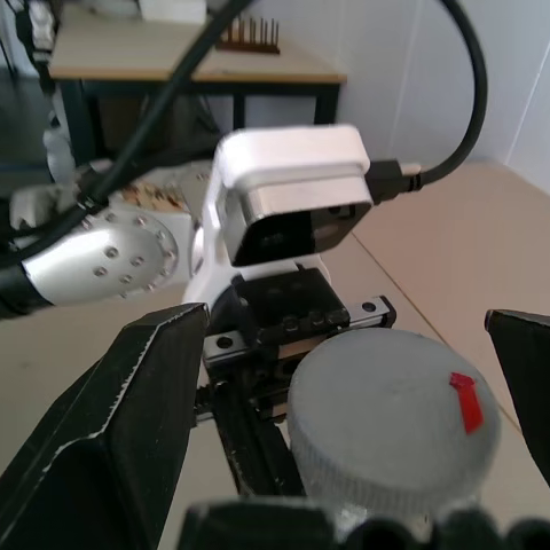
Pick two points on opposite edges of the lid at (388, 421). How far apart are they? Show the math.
Real span ≈ 4.9 cm
Endpoints: (288, 396), (496, 448)
Span in the image = √((496 − 288)² + (448 − 396)²) = 214 px
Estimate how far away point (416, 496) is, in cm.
9.4
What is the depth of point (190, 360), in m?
0.090
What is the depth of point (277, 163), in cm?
12.1
